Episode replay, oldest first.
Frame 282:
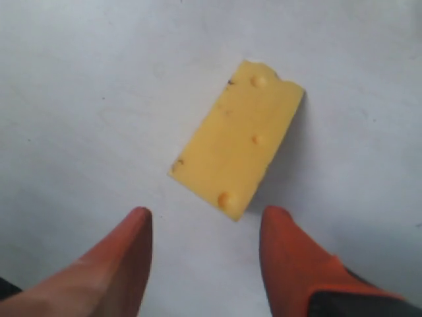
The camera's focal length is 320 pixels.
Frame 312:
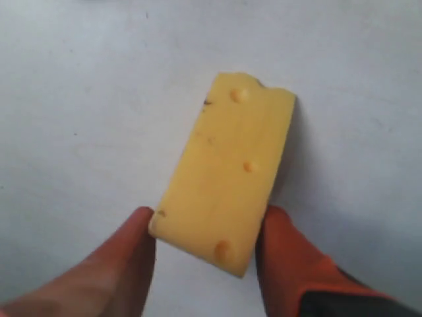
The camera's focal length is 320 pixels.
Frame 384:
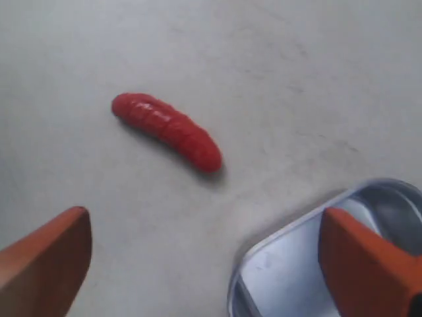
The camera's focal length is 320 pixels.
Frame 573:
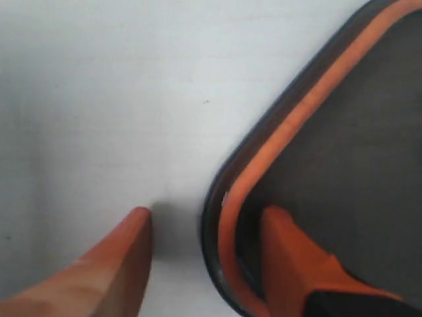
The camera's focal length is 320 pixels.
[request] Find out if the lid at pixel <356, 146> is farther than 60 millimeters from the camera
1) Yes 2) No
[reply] 1) Yes
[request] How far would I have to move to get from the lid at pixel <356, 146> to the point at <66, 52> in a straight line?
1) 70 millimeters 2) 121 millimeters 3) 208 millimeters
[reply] 2) 121 millimeters
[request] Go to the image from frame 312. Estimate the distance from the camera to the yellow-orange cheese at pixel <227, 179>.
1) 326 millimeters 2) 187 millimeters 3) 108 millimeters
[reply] 3) 108 millimeters
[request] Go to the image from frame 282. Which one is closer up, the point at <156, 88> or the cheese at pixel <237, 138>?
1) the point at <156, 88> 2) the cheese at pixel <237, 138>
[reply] 2) the cheese at pixel <237, 138>
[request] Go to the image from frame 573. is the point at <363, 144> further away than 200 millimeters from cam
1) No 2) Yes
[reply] 1) No
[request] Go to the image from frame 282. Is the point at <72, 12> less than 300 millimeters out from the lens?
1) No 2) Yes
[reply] 2) Yes
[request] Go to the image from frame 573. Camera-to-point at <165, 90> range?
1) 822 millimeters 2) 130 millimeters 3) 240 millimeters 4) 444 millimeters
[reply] 2) 130 millimeters
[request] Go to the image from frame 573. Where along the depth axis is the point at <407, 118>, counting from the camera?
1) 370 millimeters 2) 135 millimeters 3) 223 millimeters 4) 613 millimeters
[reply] 2) 135 millimeters
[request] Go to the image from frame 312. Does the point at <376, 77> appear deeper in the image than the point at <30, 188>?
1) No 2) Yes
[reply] 1) No
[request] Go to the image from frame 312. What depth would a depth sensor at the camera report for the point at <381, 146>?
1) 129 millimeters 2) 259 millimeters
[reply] 1) 129 millimeters
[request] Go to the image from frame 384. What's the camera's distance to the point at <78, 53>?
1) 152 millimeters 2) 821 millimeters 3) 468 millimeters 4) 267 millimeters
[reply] 4) 267 millimeters
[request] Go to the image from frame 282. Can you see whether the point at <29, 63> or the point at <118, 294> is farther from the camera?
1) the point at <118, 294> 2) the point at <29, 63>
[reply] 2) the point at <29, 63>
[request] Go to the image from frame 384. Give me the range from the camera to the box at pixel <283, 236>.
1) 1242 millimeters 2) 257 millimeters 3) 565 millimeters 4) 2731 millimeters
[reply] 2) 257 millimeters
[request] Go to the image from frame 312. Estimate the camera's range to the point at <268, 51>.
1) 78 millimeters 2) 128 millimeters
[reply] 2) 128 millimeters
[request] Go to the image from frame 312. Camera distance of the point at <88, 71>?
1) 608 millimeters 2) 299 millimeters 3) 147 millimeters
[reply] 3) 147 millimeters
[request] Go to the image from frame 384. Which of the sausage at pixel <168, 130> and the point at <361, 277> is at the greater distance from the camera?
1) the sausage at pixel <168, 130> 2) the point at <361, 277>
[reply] 1) the sausage at pixel <168, 130>
